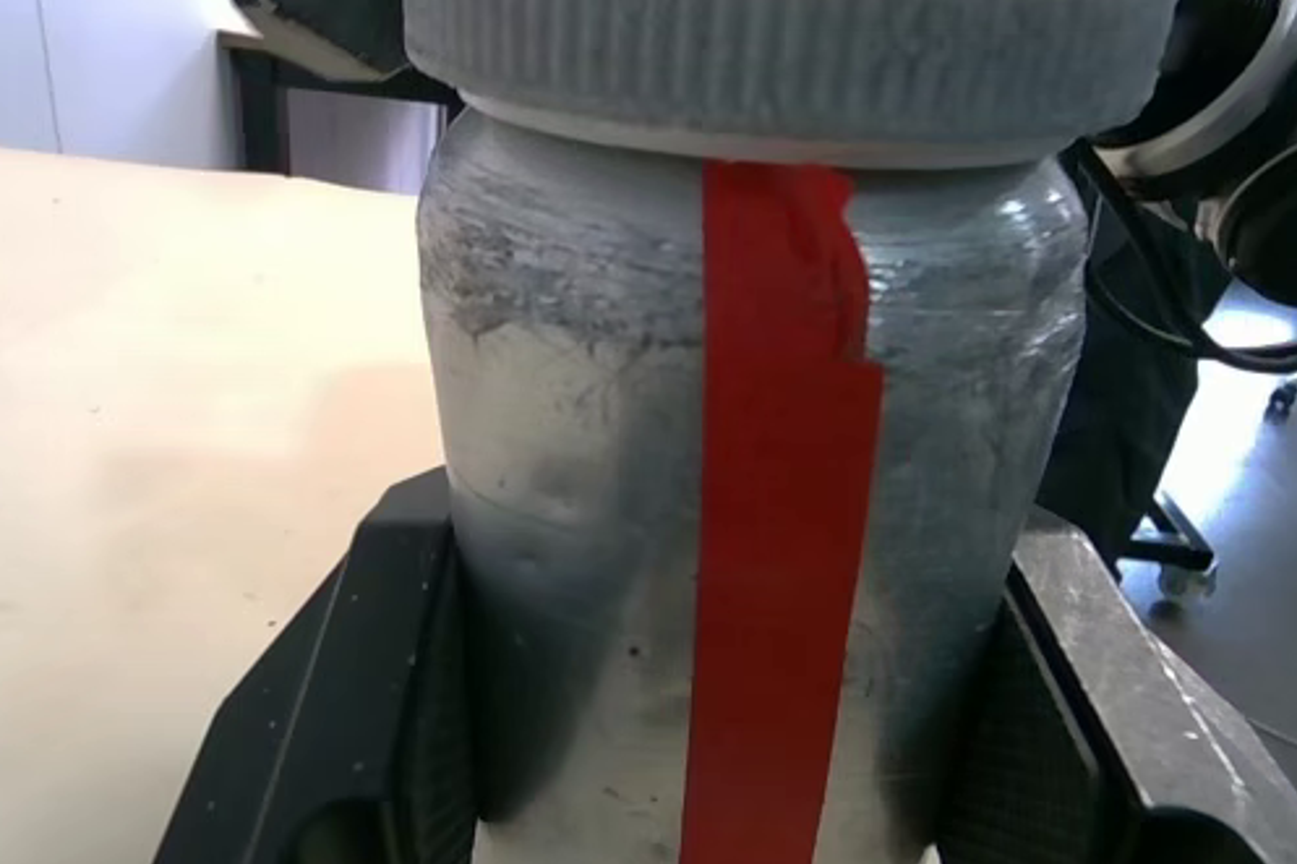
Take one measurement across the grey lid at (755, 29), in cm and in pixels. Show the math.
True span ≈ 4.6 cm
Opposite edges: (405, 10), (1161, 53)
Apparent span = √((1161 − 405)² + (53 − 10)²) = 757 px
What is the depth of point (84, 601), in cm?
25.9
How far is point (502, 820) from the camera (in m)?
0.08
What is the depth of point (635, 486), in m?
0.06
